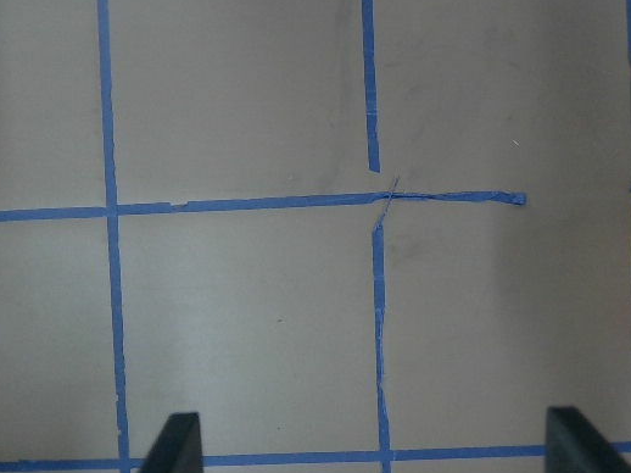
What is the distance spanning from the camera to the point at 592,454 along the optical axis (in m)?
0.121

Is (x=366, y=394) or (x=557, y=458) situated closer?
(x=557, y=458)

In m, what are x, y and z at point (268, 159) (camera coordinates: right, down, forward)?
(-0.043, -0.070, 0.514)

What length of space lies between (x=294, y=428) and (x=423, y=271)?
0.614ft

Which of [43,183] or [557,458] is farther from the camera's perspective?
[43,183]

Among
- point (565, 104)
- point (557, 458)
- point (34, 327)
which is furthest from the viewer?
point (34, 327)

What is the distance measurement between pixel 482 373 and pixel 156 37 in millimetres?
426

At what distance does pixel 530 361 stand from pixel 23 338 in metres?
0.468

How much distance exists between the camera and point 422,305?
1.688 feet

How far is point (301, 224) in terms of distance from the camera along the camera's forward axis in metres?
0.516

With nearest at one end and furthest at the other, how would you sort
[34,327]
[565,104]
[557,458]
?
[557,458]
[565,104]
[34,327]

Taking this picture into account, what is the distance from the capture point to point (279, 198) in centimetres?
51.5

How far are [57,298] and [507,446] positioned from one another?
436mm

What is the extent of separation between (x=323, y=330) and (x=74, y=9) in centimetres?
37.2

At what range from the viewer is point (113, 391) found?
53.4 cm

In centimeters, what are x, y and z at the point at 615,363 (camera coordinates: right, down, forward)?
(27.2, 11.5, 50.9)

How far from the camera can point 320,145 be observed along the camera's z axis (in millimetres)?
511

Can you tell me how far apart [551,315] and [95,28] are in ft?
1.605

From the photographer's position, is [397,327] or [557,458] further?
[397,327]

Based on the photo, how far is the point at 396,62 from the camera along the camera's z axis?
503 mm

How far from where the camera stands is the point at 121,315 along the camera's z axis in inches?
20.83

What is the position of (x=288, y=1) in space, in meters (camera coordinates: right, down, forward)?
(-0.025, -0.212, 0.504)

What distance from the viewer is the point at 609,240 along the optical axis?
0.503 meters
